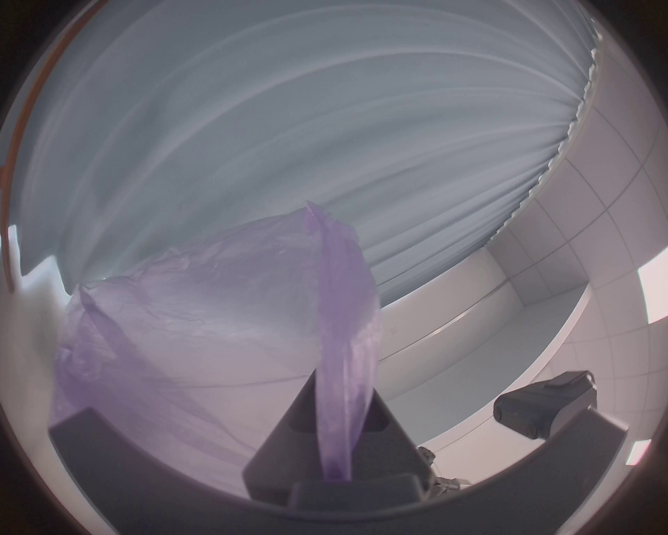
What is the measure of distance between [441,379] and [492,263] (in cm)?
171.2

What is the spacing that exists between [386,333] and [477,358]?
1.23 metres

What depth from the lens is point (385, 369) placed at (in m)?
2.01

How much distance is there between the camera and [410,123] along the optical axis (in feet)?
1.06

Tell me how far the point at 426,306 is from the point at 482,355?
984 millimetres

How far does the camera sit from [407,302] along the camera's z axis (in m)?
2.17

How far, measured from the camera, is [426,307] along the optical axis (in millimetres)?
2104

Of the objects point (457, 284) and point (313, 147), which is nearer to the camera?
point (313, 147)

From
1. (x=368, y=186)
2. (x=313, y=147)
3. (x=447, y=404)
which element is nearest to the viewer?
(x=313, y=147)

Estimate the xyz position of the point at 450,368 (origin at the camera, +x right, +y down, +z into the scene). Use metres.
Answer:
(1.442, 1.243, 1.810)

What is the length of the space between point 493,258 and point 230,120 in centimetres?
305.8

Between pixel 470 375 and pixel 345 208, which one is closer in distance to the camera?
pixel 345 208

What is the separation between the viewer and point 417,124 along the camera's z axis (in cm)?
32.7

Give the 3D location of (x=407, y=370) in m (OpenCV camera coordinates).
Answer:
(0.903, 1.261, 1.949)

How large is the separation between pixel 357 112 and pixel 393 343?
2.29 m

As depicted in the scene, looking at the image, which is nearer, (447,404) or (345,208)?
(345,208)

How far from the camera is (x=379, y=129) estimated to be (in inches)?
12.83

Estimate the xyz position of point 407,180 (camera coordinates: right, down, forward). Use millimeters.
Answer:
(236, -280, 520)

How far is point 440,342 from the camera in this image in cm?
194.2

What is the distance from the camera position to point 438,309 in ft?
6.76

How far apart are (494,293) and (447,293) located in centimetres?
72.1

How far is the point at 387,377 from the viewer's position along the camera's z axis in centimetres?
197.8

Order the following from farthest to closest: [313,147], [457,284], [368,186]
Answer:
1. [457,284]
2. [368,186]
3. [313,147]
